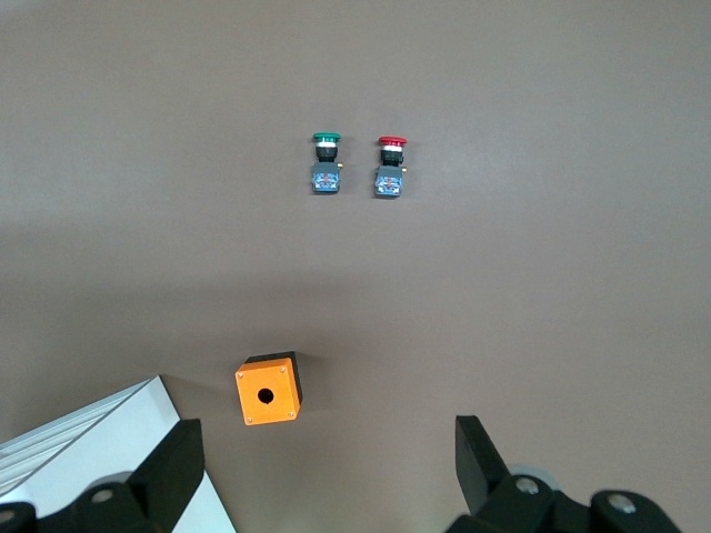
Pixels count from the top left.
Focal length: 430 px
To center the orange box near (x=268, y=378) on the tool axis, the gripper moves 10.7 cm to the left and 13.7 cm down.
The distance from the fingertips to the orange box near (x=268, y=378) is 44.2 cm.
